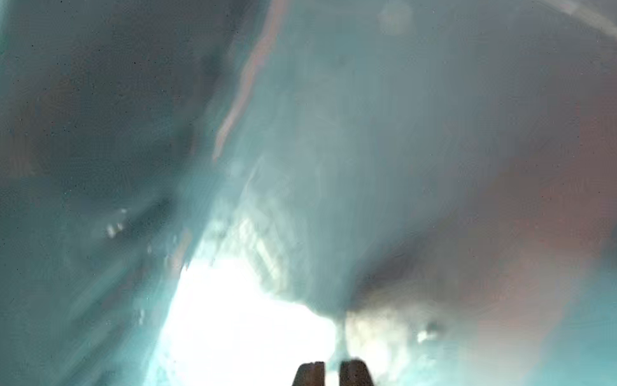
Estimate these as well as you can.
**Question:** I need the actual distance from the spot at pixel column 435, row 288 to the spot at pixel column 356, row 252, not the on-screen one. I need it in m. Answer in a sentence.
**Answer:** Taking depth into account, the spot at pixel column 435, row 288 and the spot at pixel column 356, row 252 are 0.02 m apart.

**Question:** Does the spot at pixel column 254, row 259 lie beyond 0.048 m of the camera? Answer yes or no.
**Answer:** Yes

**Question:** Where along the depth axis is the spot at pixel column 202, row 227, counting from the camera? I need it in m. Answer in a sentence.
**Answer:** The distance from the camera to the spot at pixel column 202, row 227 is 0.11 m.

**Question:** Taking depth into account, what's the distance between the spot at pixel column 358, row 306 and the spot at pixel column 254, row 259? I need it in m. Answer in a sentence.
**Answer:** As the crow flies, the spot at pixel column 358, row 306 to the spot at pixel column 254, row 259 is 0.03 m.

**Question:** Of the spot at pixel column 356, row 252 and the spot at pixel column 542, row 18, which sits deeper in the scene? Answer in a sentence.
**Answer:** Between the spot at pixel column 356, row 252 and the spot at pixel column 542, row 18, the object deeper in the scene is the spot at pixel column 356, row 252.

